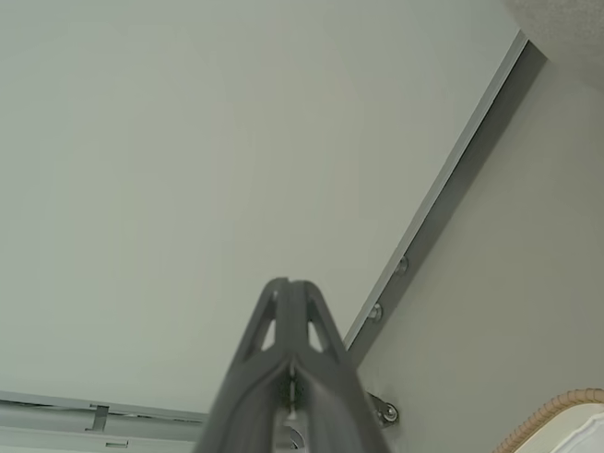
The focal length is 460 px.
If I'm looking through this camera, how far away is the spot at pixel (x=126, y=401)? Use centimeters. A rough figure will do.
82 cm.
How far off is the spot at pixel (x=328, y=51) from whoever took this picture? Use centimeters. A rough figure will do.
59 cm.
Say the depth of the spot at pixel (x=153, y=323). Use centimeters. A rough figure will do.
74 cm.
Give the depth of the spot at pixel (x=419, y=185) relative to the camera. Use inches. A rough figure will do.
28 in.
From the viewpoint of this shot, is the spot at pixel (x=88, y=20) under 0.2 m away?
No.
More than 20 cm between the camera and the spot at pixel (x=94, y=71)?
Yes.
